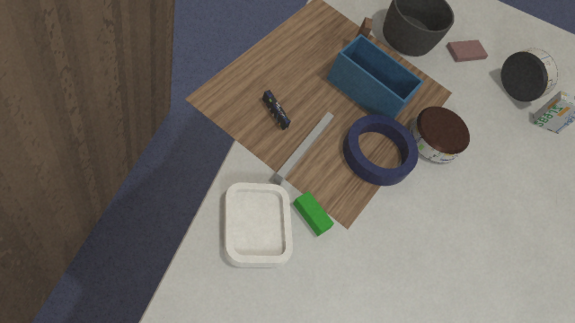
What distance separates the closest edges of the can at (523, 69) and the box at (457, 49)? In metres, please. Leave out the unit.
0.040
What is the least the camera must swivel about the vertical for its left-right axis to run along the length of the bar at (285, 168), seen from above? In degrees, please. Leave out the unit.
56
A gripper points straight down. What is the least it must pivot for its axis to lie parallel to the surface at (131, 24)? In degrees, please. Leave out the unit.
0
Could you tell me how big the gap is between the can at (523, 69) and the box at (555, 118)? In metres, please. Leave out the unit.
0.012
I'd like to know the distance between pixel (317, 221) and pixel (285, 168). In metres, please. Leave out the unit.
0.081
